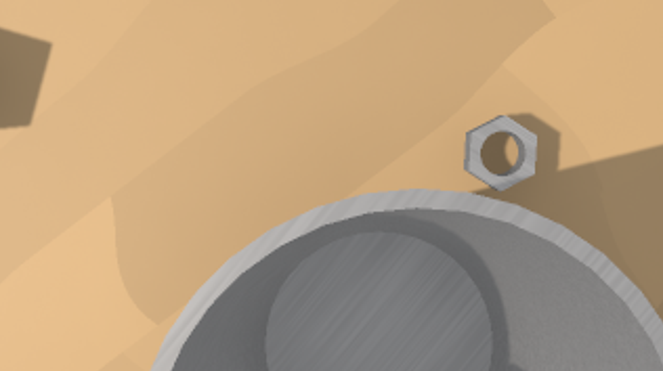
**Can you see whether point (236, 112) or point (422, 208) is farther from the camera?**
point (236, 112)

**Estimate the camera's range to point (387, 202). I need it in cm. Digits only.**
14.6

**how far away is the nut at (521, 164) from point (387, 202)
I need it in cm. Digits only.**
9.5

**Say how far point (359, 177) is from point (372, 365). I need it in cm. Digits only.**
4.8

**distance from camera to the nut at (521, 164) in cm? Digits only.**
23.3

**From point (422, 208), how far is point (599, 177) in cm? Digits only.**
10.9

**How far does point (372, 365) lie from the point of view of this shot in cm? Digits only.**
23.9

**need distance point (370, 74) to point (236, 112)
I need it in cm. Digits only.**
3.5

